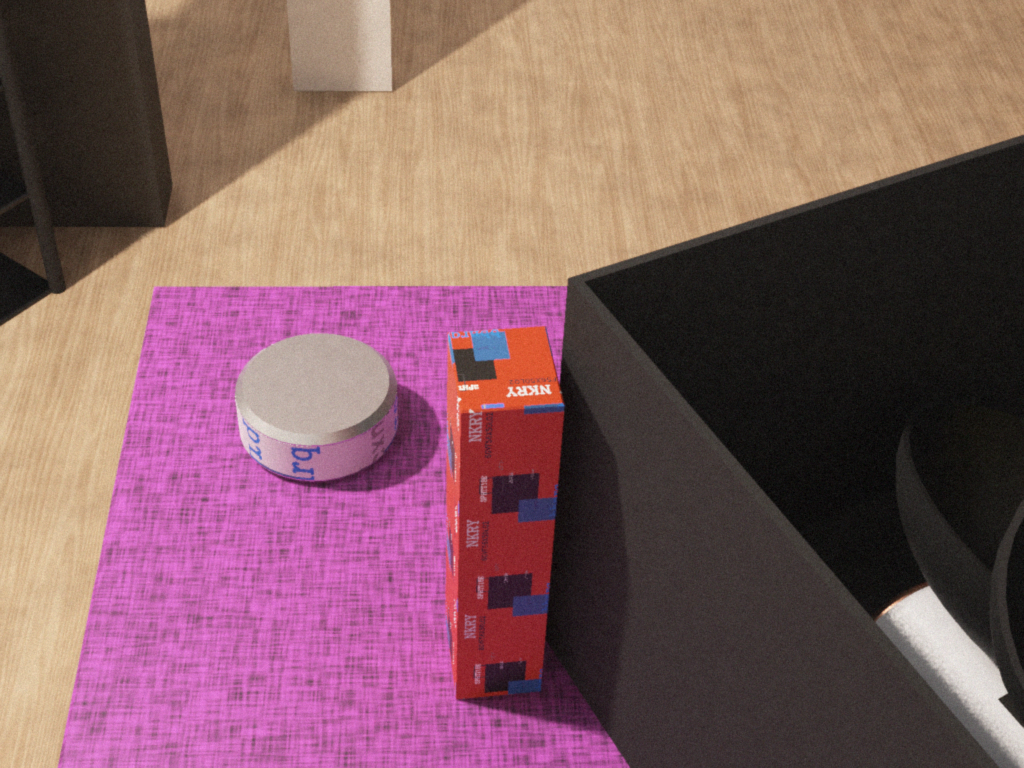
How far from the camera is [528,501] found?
23.64 inches

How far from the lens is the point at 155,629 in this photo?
0.71m

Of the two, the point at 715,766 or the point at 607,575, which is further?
the point at 607,575

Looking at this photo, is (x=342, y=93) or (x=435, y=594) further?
(x=342, y=93)

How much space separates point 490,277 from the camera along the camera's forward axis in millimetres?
2047

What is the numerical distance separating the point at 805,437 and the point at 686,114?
1705mm

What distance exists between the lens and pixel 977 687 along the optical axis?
624 mm

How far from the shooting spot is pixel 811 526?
770 millimetres

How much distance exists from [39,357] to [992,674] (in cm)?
151.3

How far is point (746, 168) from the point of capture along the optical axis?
7.392ft

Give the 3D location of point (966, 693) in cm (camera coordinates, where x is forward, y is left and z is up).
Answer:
(62.4, -19.0, -12.9)

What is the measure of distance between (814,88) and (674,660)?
6.468ft

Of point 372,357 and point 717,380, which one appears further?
point 372,357

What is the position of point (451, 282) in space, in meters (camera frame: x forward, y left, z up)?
(2.036, 0.082, 0.138)

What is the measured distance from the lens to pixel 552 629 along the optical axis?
2.307 feet

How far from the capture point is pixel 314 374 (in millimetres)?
792

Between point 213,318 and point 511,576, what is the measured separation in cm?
32.1
